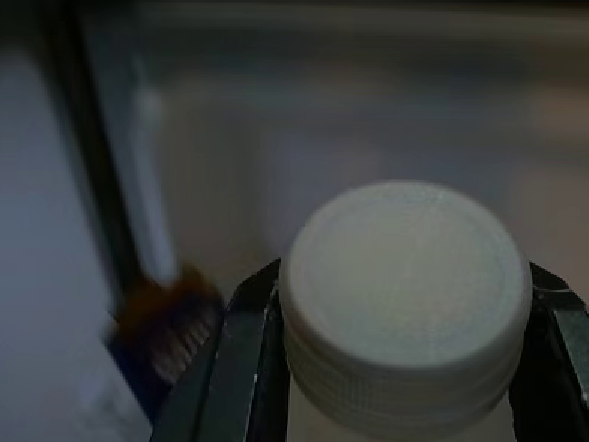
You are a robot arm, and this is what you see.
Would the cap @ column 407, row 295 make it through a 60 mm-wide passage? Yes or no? Yes
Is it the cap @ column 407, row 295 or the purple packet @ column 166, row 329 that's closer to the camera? The cap
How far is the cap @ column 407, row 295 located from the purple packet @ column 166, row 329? Approximately 141 mm
